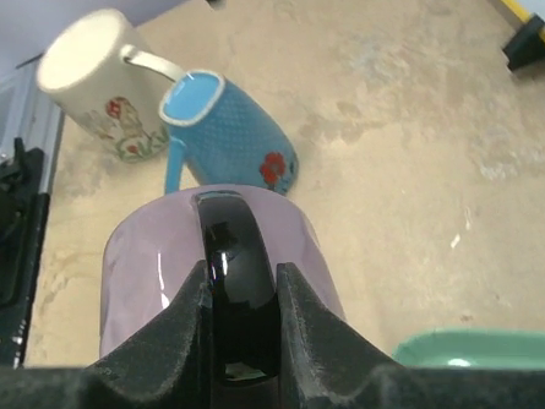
Roughly how much farther back than the point at (x=126, y=348) is the point at (x=419, y=115)? (Unit: mm) A rough figure will do. Just the number. 333
Roughly how much farther back than the point at (x=483, y=148) is the point at (x=74, y=114)? (Unit: mm) A rough figure will do. Just the number. 104
Roughly how much farther back than the point at (x=357, y=190) is the point at (x=53, y=74)? (Unit: mm) A rough figure will do. Just the number. 67
Depth estimate for the point at (x=462, y=28), please. (Unit: mm) A rough figure will do. Just the number. 445
Please give distance of the point at (x=53, y=74) from the point at (x=357, y=190). (Unit: mm) A rough figure will do. Just the number. 290
Estimate, in the real 3D scene, the distance from the point at (x=126, y=348) to the point at (x=419, y=115). (Unit: mm) A rough figure will do. Just the number. 372
How far apart are the point at (x=483, y=148) and the point at (x=74, y=114) in real space, point to point? (Unit: mm) A rough figure will do. Just the number. 349
